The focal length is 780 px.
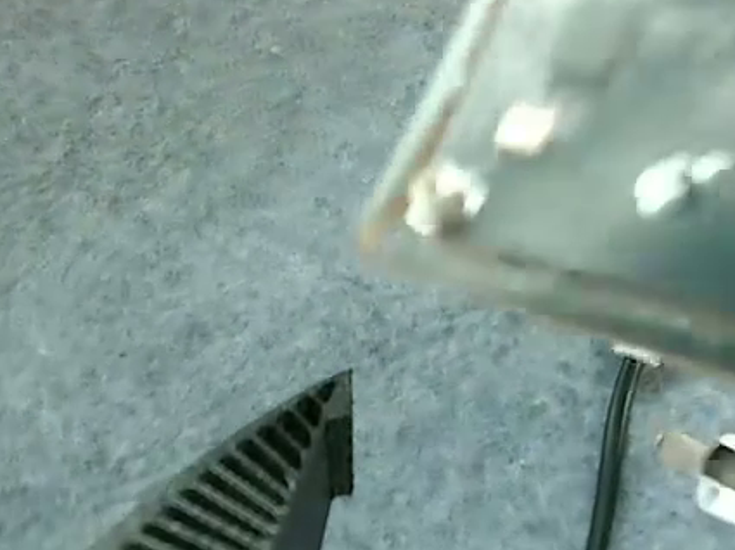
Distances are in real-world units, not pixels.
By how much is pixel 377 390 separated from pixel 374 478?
24mm

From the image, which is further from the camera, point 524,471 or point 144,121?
point 144,121

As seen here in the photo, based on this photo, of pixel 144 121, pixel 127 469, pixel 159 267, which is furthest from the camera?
pixel 144 121

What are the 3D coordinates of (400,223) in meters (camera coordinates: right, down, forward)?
(0.010, -0.015, 0.234)

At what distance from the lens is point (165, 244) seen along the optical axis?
9.89 inches

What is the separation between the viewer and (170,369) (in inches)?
9.25

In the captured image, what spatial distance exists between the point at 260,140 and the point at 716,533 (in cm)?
17.5

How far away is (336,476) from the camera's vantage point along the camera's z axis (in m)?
0.121

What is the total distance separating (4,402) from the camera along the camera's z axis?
244mm

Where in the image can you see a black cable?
[595,542]

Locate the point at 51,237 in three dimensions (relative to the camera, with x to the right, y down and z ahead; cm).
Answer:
(-10.5, -1.2, 26.3)

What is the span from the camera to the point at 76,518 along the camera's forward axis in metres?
0.225

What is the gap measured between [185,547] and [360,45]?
0.672 ft

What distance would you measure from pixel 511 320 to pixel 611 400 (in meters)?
0.034

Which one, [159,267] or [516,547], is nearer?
[516,547]

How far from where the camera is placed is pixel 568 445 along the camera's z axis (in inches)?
7.94

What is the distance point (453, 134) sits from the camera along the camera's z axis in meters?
0.242

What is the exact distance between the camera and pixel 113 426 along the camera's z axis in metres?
0.233
